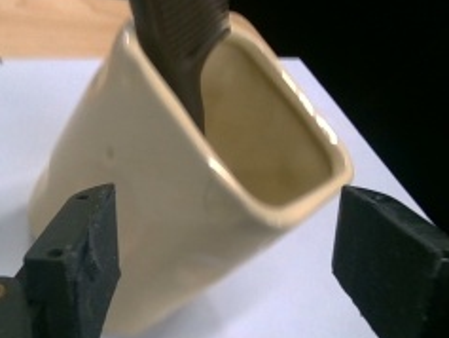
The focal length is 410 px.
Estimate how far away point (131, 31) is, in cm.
12.4
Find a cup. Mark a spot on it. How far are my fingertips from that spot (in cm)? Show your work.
Where the fingertips would meet: pixel (222, 218), depth ≈ 11.2 cm
Cup: pixel (216, 188), depth ≈ 11.2 cm
Forward = object depth - fingertip depth = 11.2 - 11.2 = 0.0 cm
Right of the fingertips ≈ -0.1 cm
Down from the fingertips ≈ -0.8 cm
Total distance = √(forward² + right² + down²) = √(0.0² + (-0.1)² + (-0.8)²) = 0.8 cm
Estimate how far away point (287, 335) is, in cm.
25.4
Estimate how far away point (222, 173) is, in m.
0.112
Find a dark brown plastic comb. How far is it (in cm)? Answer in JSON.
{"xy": [180, 10], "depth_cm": 12.7}
